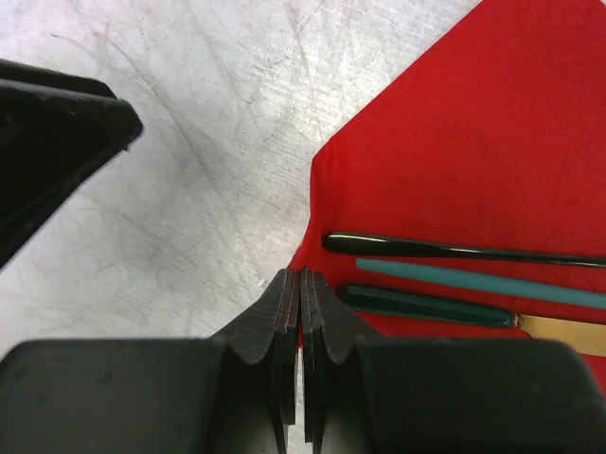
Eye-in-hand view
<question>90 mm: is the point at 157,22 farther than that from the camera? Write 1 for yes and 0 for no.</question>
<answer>1</answer>
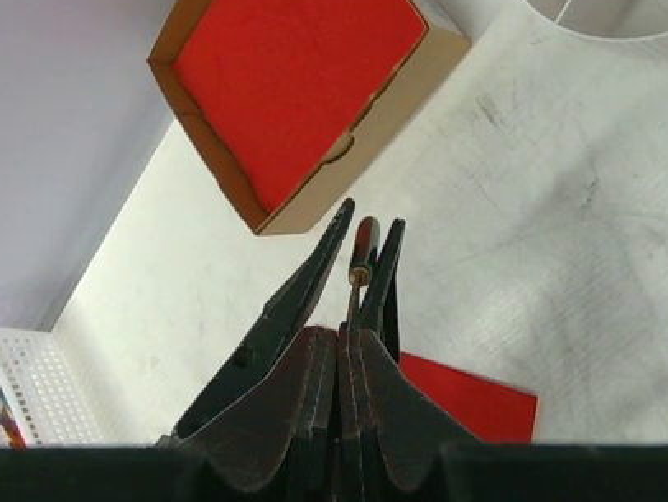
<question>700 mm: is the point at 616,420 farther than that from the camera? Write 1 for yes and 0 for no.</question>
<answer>0</answer>
